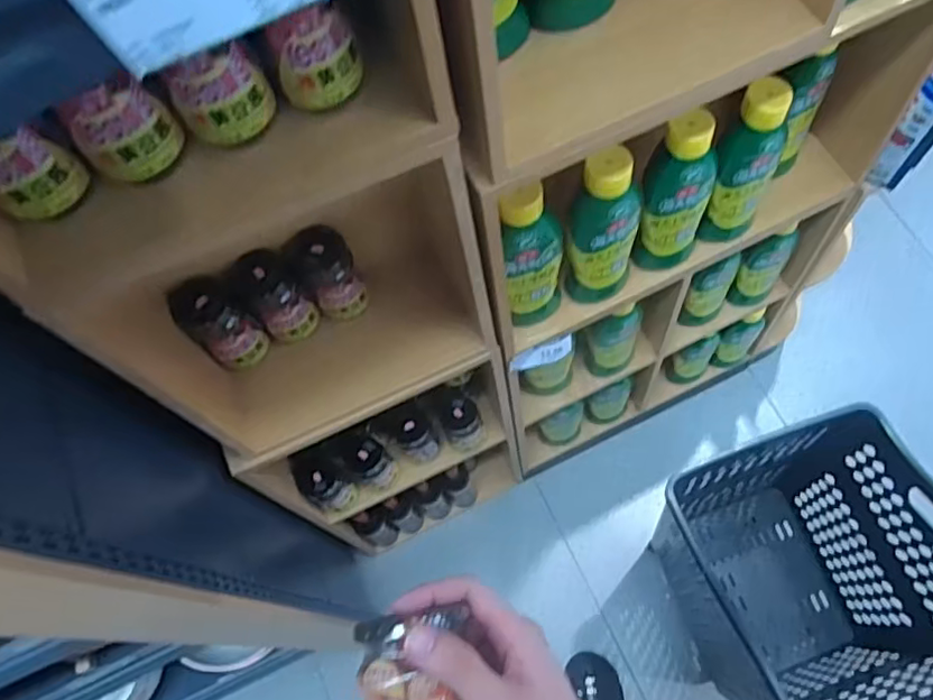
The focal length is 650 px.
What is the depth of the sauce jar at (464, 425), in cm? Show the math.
Edge pixels: (462, 393), (462, 451)
Physical size ~ 10.1 cm
Apparent size = 451 - 393 = 58 px
Distance from the camera = focal length * physical size / apparent size = 650 * 10.1 / 58 = 113.2 cm
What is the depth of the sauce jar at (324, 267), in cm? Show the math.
Edge pixels: (301, 229), (356, 316)
Physical size ~ 13.0 cm
Apparent size = sqrt((356 - 301)**2 + (316 - 229)**2) = 103 px
Distance from the camera = focal length * physical size / apparent size = 650 * 13.0 / 103 = 82.0 cm
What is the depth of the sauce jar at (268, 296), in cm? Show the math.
Edge pixels: (246, 253), (305, 338)
Physical size ~ 13.1 cm
Apparent size = sqrt((305 - 246)**2 + (338 - 253)**2) = 103 px
Distance from the camera = focal length * physical size / apparent size = 650 * 13.1 / 103 = 82.7 cm
